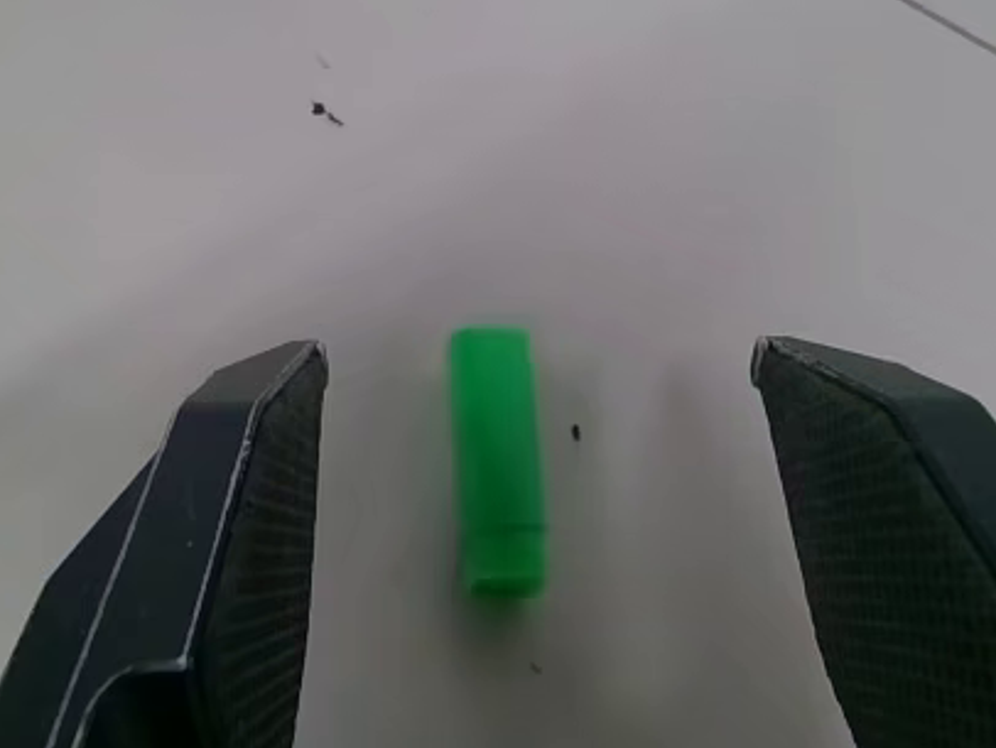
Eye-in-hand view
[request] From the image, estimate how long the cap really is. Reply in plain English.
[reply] 32 mm end to end.
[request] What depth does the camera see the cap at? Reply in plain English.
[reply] Approximately 107 mm.
